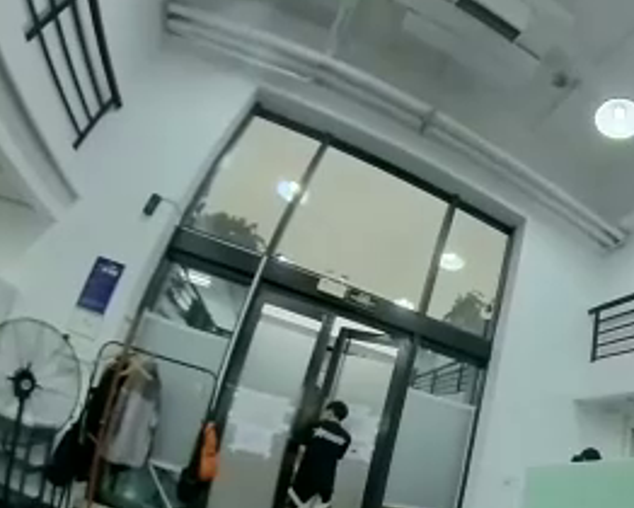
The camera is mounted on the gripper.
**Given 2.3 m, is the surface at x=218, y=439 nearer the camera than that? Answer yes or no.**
No

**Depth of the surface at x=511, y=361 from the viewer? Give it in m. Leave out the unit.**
3.20

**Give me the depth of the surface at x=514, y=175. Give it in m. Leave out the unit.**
3.86

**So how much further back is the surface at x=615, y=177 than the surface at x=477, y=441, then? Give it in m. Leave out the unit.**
0.84

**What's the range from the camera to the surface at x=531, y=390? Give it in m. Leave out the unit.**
3.08

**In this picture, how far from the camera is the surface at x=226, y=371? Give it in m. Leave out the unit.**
3.27

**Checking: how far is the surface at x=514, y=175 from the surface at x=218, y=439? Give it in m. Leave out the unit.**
3.97

